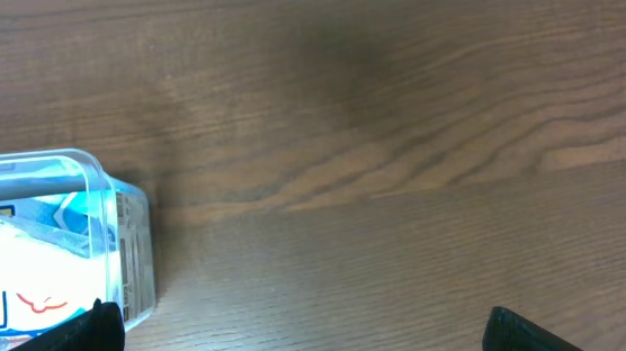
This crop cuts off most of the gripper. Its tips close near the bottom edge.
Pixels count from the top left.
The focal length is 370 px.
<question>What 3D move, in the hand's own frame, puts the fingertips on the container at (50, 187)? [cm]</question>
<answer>19.1 to the left; 3.2 down; 17.8 forward</answer>
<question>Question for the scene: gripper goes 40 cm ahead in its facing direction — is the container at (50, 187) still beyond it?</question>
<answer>nope</answer>
